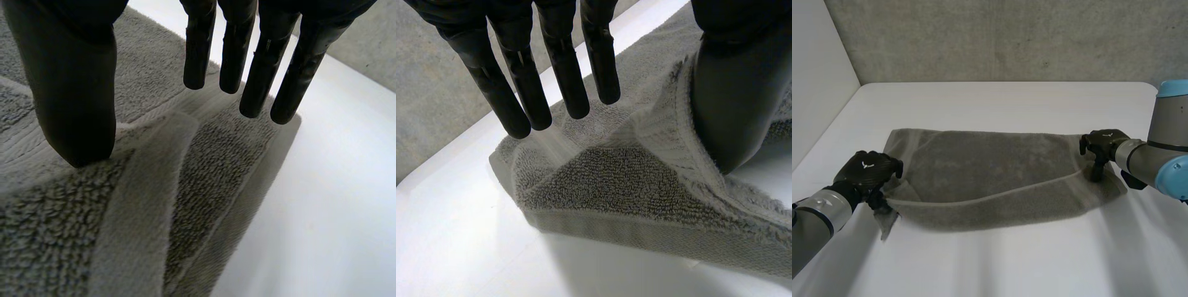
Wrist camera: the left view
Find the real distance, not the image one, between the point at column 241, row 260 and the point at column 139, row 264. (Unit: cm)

5.6 cm.

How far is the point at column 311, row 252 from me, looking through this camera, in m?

0.149 m.

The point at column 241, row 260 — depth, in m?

0.132 m.

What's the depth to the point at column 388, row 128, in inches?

13.1 in.

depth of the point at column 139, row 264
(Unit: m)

0.110 m.

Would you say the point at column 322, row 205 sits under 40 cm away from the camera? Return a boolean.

True

